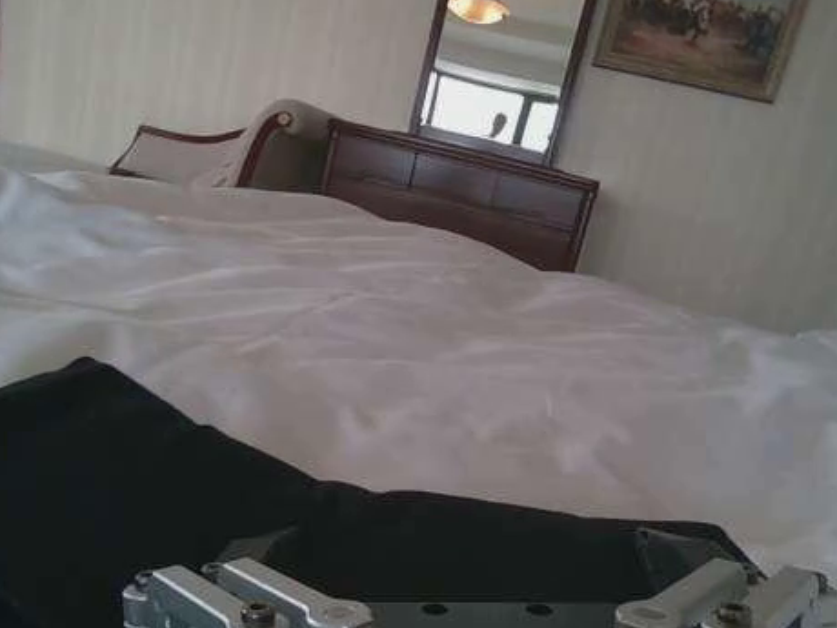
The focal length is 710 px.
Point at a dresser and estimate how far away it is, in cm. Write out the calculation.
Pixel: (523, 208)
Edges: (328, 158), (584, 229)
Span in pixels = sqrt((584 - 328)^2 + (229 - 158)^2) = 266 px
True span: about 111.2 cm
Distance = focal length * true span / span in pixels = 710 * 111.2 / 266 = 296.8 cm
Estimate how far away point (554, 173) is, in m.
2.851
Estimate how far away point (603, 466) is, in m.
0.382
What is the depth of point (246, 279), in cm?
57.7
